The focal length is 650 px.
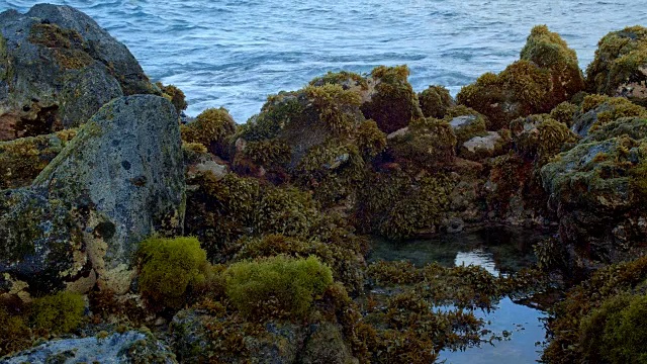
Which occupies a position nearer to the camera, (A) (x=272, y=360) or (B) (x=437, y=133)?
(A) (x=272, y=360)

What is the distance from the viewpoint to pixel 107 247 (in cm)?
653

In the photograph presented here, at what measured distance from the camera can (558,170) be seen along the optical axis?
896 centimetres

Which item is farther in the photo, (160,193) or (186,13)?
(186,13)

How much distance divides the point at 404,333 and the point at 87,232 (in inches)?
142

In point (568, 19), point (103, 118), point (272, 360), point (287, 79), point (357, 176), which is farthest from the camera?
point (568, 19)

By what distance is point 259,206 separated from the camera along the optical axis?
31.0 feet

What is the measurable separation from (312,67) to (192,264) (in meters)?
17.3

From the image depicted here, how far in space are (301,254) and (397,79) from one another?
5.62 meters

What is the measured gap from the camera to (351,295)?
27.6 feet

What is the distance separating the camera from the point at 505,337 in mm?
7395

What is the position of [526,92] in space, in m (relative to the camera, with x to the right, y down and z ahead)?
(4.05, -1.79, 12.94)

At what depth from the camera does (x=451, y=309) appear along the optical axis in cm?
809

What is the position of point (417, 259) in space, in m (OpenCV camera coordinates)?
(1.41, 1.17, 9.75)

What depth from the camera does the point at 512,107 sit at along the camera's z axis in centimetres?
1295

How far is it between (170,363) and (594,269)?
18.9ft

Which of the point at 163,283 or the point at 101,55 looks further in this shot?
the point at 101,55

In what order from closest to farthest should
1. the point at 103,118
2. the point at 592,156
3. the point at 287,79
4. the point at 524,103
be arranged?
the point at 103,118
the point at 592,156
the point at 524,103
the point at 287,79

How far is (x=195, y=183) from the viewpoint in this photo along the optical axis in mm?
8992

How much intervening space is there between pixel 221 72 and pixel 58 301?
17.8m

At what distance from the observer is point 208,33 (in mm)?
29531

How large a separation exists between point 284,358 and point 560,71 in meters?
10.2

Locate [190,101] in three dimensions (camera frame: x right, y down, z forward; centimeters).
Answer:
(-405, -245, 1969)
